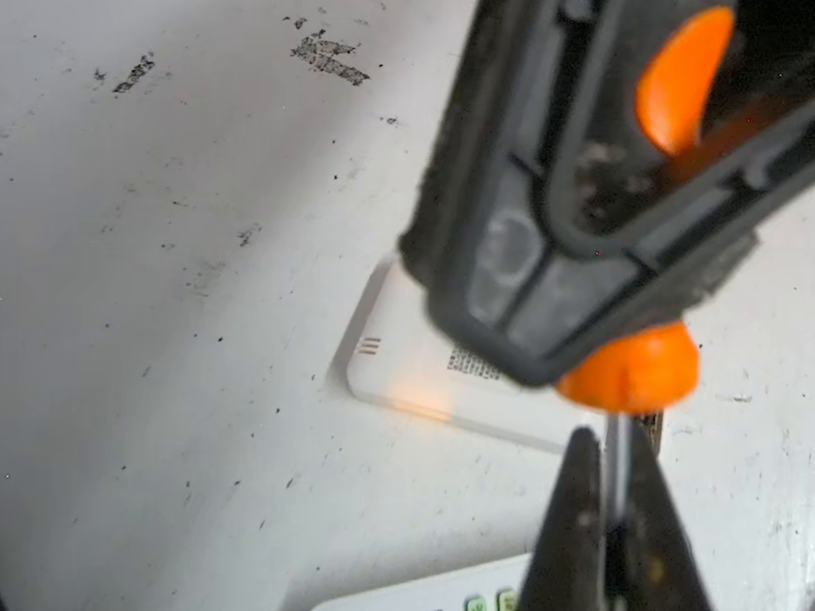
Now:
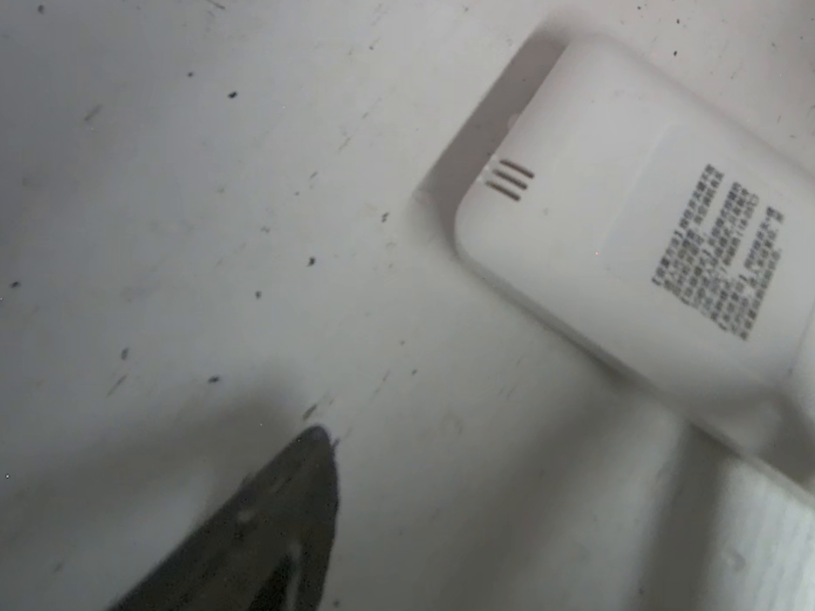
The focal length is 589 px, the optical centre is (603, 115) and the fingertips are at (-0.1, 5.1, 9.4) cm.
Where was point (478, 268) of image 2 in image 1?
[362, 392]
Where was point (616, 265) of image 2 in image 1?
[429, 368]
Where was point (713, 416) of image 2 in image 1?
[497, 425]
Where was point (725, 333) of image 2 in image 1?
[488, 380]
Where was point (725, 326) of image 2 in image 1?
[487, 377]
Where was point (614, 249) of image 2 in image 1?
[426, 362]
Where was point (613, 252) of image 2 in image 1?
[426, 363]
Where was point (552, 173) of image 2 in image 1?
[391, 335]
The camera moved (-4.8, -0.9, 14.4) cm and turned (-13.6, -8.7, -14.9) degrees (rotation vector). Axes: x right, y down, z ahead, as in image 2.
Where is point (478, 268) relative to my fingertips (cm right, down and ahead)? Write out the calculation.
Same point in image 1: (362, 392)
Lens distortion: small, but non-square pixels can throw off triangulation
Depth ≈ 11.1 cm
Right of the camera ≈ -2.4 cm
Down from the camera ≈ 2.7 cm
Offset = (right, down, depth) − fingertips = (-2.4, 2.7, 11.1) − (-0.1, 5.1, 9.4) = (-2.3, -2.4, 1.7) cm
If I closed now, would that point be between the fingertips? no
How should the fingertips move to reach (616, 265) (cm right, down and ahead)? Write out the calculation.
Same point in image 1: (429, 368)
Lens distortion: small
With the camera's turn undone = (429, 368) rotated by (13.6, 8.7, 14.9) degrees = (494, 174)
Shift in x = 494 − 616 = -122 px
Pixels from centre = 494 − 603 = -109 px
Depth = (focal length × move right − pixels from centre × move ahead) / shift = (589 × (-4.8) − (-109) × 14.4) / (-122) = (-2827.2 − (-1569.6)) / (-122) = -1257.6 / (-122) = 10.3 cm
Right of the camera ≈ 0.2 cm
Down from the camera ≈ 2.4 cm
Offset = (right, down, depth) − fingertips = (0.2, 2.4, 10.3) − (-0.1, 5.1, 9.4) = (0.3, -2.7, 0.9) cm
If I closed now, would that point be between the fingertips? no
